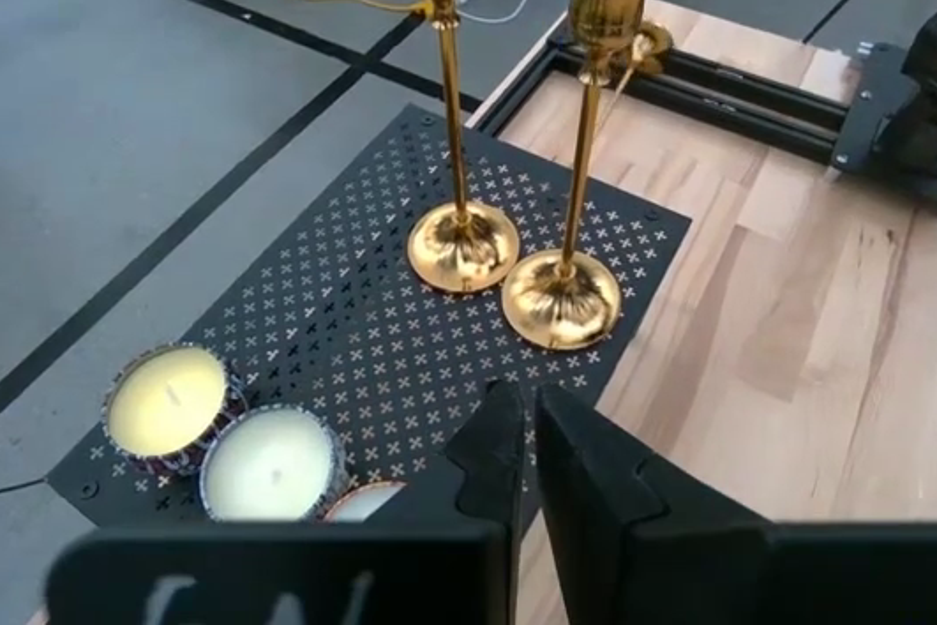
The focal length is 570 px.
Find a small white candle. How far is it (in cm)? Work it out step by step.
Pixel: (269, 465)
Opposite edges: (205, 464), (334, 464)
Apparent size = 334 - 205 = 129 px
Physical size ≈ 5.9 cm
Distance = focal length · physical size / apparent size = 570 · 5.9 / 129 = 26.1 cm
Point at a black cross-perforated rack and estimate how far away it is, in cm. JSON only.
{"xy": [366, 348], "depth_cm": 31.8}
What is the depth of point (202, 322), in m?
0.327
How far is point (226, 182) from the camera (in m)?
1.690
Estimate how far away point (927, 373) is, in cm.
45.1
